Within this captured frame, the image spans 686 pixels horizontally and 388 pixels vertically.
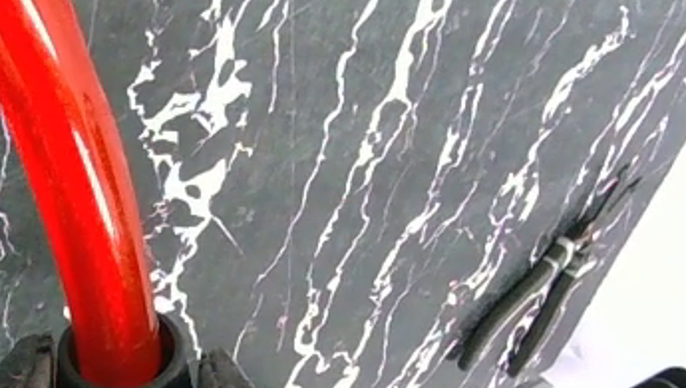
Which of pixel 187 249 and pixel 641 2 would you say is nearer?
pixel 187 249

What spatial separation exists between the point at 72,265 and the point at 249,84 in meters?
0.179

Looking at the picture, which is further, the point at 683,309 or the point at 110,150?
the point at 683,309

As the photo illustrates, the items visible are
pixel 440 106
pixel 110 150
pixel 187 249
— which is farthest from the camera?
pixel 440 106

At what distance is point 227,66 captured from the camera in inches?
10.71

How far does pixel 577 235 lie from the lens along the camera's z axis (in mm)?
605

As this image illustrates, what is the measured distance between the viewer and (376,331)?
0.465 metres

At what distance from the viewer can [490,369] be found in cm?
64.8

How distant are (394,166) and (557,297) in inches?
11.83

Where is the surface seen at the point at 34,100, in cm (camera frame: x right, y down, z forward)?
(-3.6, -1.1, 9.7)

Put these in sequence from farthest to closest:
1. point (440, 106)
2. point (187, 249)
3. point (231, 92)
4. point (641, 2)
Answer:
1. point (641, 2)
2. point (440, 106)
3. point (187, 249)
4. point (231, 92)

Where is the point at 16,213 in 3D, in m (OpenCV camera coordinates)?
(-0.092, 0.005, 0.233)

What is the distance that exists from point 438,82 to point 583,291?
1.236 feet

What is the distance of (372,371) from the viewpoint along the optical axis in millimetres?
492

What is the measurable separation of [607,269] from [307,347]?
0.390 meters

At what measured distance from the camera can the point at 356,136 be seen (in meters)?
0.351

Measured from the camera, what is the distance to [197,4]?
9.79 inches

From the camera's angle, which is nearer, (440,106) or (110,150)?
(110,150)

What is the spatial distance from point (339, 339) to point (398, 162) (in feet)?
0.334

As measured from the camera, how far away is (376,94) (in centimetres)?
34.6

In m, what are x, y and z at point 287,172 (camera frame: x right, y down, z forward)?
(-0.022, -0.008, 0.327)

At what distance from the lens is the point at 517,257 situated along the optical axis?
56.4cm
